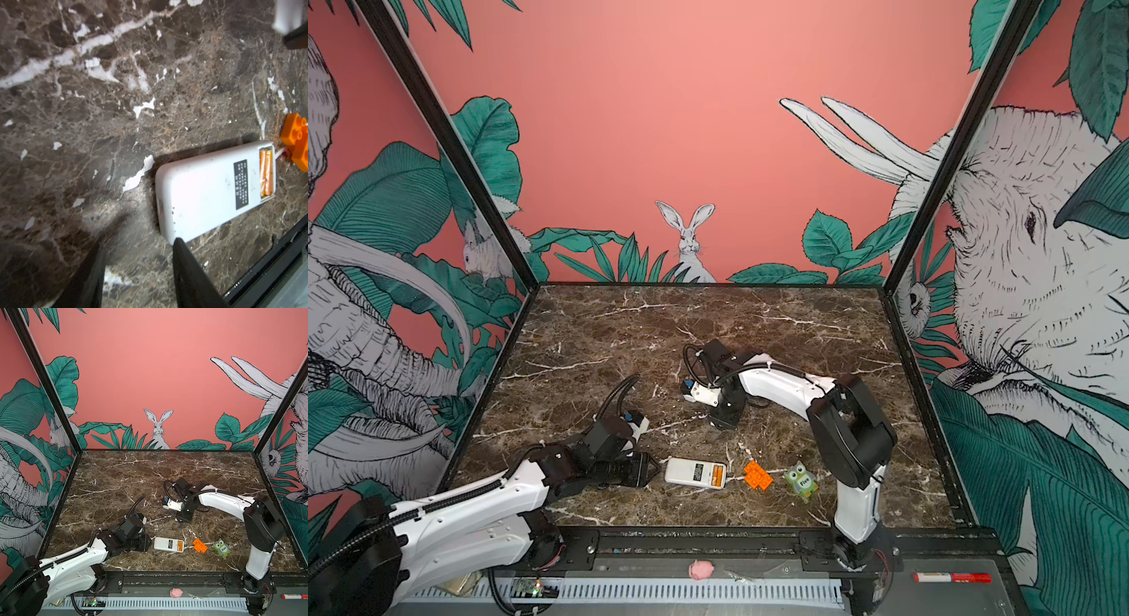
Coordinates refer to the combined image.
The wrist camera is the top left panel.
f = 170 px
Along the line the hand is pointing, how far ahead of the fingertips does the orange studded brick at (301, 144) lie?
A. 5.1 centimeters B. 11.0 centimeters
B. 11.0 centimeters
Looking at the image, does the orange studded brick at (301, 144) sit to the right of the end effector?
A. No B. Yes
B. Yes
